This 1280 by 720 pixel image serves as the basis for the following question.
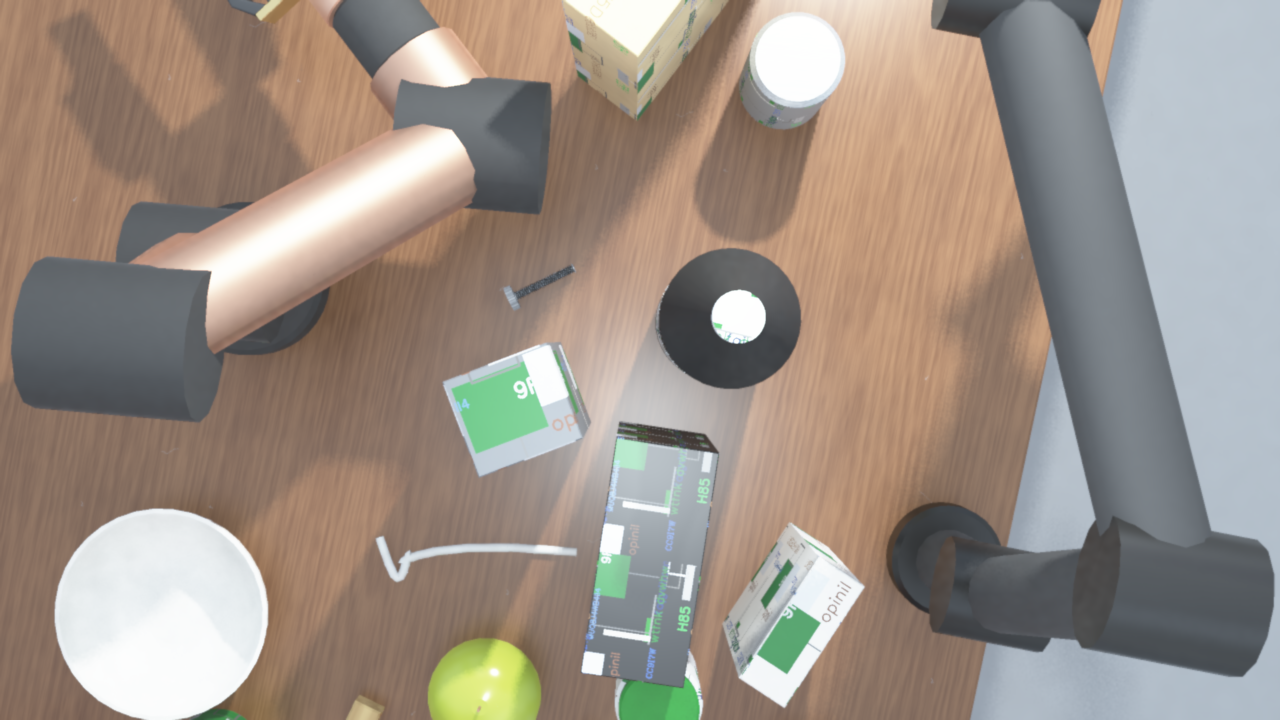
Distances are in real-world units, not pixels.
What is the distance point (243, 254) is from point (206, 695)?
1.383 feet

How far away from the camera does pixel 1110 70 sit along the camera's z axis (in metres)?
1.902

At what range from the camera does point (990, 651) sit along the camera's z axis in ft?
6.268

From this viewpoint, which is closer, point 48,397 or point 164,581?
point 48,397

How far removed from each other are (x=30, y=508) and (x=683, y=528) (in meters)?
0.537

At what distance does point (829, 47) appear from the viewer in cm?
109.5

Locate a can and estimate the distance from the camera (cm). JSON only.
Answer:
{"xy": [791, 70], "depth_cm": 109.5}

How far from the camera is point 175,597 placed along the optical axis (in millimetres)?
1217

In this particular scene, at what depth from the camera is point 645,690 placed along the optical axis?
1.096 meters

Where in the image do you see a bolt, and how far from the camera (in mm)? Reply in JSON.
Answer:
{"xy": [535, 286], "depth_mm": 1207}

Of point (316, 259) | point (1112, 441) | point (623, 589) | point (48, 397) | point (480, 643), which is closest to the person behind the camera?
point (1112, 441)

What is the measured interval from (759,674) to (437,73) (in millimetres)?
441

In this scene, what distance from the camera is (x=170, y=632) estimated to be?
121.7cm

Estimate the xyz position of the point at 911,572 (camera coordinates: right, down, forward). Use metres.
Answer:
(0.203, 0.159, 1.187)

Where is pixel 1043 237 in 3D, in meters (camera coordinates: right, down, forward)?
(0.188, -0.057, 0.740)

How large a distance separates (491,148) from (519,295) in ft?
0.699

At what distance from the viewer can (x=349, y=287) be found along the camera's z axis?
3.996ft

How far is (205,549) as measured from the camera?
121.2cm

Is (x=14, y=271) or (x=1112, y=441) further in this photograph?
(x=14, y=271)
